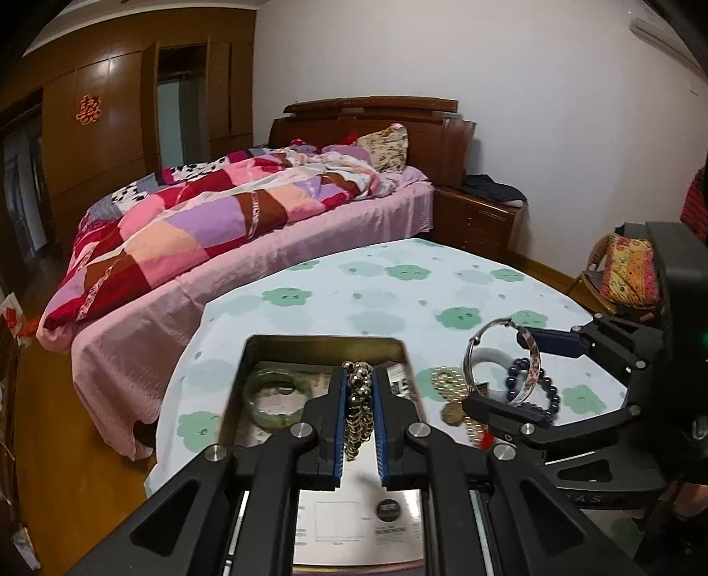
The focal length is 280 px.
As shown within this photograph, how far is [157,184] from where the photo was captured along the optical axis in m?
1.414

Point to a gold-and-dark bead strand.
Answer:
(357, 412)

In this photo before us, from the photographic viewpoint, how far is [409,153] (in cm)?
171.1

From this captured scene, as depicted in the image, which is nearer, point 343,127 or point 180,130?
point 343,127

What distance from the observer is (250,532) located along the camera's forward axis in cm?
3.7

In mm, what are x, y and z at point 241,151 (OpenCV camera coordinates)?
(-941, -1154, 2017)

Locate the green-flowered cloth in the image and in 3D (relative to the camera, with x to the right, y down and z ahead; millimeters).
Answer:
[398,281], at (67, -10, 412)

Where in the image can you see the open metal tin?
[324,341]

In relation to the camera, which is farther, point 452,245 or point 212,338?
point 452,245

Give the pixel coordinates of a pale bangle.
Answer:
[487, 358]

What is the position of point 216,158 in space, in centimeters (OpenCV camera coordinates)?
(-159.9, -152.6, 272.4)

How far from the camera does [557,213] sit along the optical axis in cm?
143.5

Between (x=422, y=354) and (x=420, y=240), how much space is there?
29.1 centimetres

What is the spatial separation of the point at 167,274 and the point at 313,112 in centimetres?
223.0

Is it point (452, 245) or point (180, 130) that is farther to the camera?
point (180, 130)

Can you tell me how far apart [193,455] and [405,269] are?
14.95 inches

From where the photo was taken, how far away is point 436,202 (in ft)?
5.325

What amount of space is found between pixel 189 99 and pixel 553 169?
3.835 meters

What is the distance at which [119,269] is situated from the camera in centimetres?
57.4

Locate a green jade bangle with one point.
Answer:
(275, 397)

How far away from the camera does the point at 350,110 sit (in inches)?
78.20

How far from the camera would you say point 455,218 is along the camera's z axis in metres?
1.580
